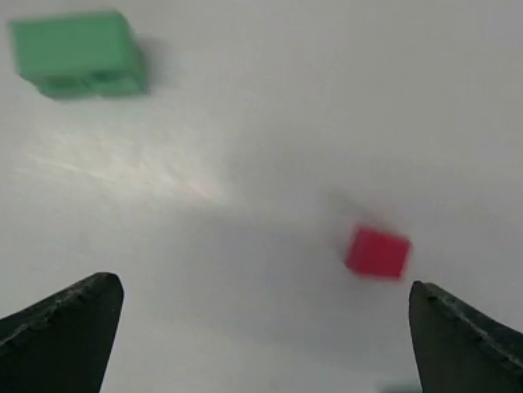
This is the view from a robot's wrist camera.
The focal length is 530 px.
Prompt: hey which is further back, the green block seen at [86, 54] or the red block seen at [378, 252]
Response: red block

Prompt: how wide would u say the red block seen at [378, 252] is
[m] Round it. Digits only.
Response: 0.04

